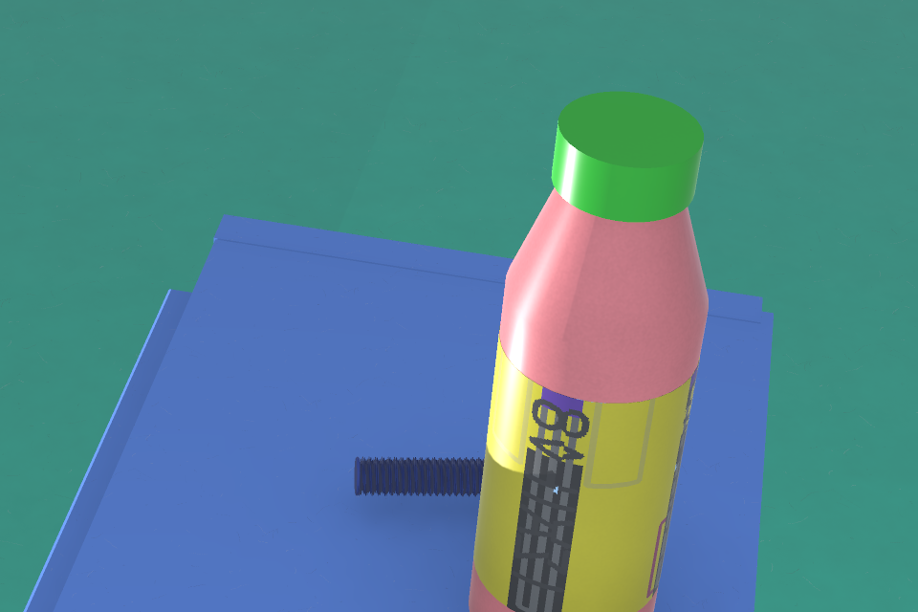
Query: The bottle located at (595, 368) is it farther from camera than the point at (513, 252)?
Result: Nope
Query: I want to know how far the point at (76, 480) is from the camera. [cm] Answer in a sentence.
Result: The camera is 254.2 cm from the point at (76, 480).
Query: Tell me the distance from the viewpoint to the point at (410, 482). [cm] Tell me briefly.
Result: Close to 55.9 cm.
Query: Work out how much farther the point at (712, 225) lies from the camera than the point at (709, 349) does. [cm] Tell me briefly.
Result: 244.3 cm behind.
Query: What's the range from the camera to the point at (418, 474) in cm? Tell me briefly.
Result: Roughly 55.9 cm.
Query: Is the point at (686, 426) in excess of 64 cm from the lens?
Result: Nope
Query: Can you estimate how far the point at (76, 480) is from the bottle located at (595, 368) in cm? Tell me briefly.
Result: Estimated: 212.6 cm.
